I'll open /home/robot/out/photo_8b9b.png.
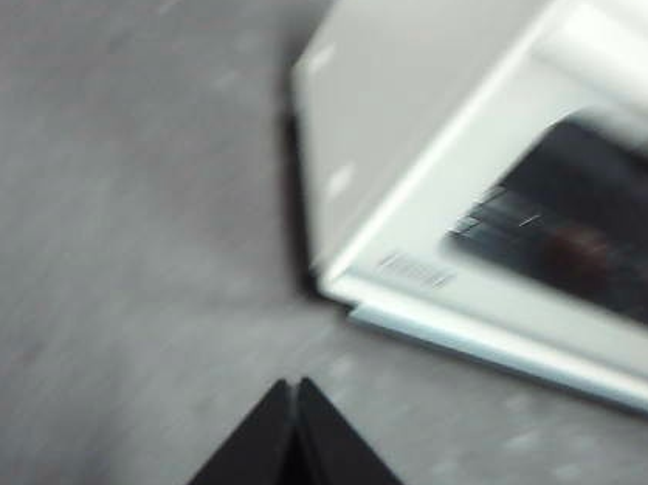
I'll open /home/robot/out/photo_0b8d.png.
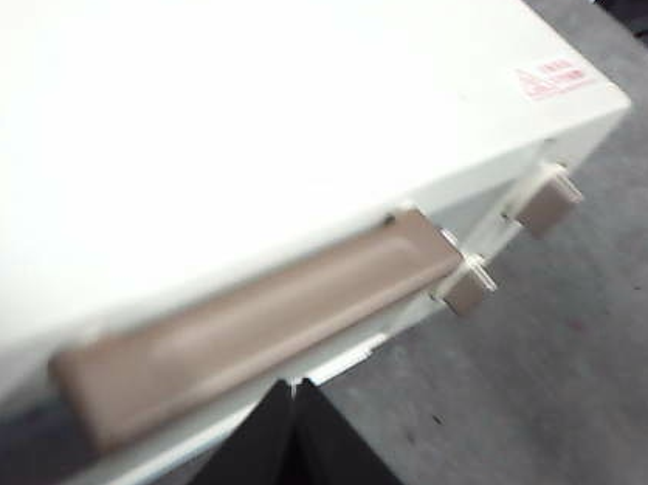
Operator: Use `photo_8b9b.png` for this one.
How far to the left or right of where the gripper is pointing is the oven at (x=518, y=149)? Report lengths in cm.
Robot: Right by 9.3 cm.
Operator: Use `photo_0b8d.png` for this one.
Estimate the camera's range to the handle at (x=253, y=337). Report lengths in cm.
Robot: 19.3 cm.
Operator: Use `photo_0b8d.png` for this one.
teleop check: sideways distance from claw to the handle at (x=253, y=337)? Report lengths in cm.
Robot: Left by 1.2 cm.
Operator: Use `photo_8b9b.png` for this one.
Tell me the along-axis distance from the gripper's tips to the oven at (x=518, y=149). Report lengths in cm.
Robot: 18.5 cm.
